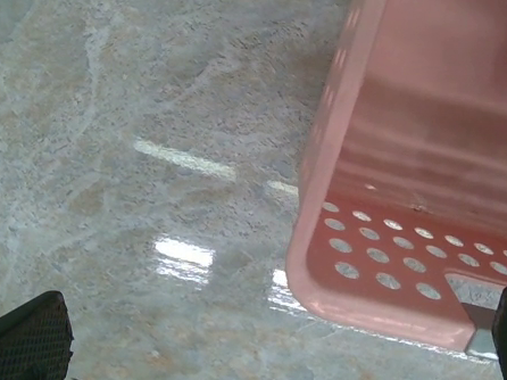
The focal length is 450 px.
- the basket near x=414, y=191 horizontal offset from tool tip: right by 0.065 m
- the basket near x=414, y=191 approach-axis distance ahead of gripper: 0.117 m
